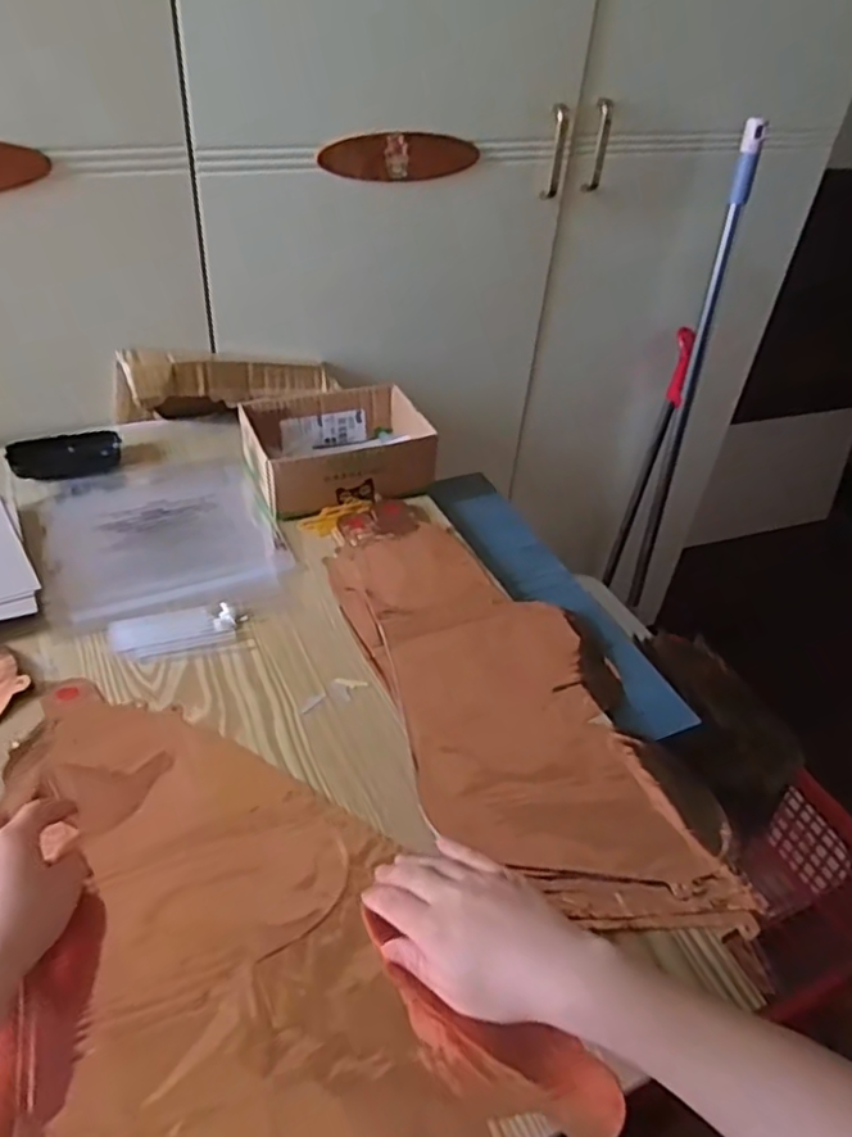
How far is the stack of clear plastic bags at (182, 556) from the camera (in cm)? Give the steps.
Opposite edges: (45, 595), (293, 558)
Actual size ≈ 24.7 cm
Size in the image = √((293 - 45)² + (595 - 558)²) = 251 px
Focal length ≈ 760 px
Distance = focal length · actual size / size in the image = 760 · 24.7 / 251 = 74.8 cm
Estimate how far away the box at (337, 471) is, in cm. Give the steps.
Opposite edges: (244, 460), (437, 433)
Actual size ≈ 20.6 cm
Size in the image = √((437 - 244)² + (460 - 433)²) = 195 px
Distance = focal length · actual size / size in the image = 760 · 20.6 / 195 = 80.3 cm
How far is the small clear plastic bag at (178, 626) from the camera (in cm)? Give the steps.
Opposite edges: (109, 643), (248, 619)
Actual size ≈ 11.8 cm
Size in the image = √((248 - 109)² + (643 - 619)²) = 141 px
Distance = focal length · actual size / size in the image = 760 · 11.8 / 141 = 63.6 cm
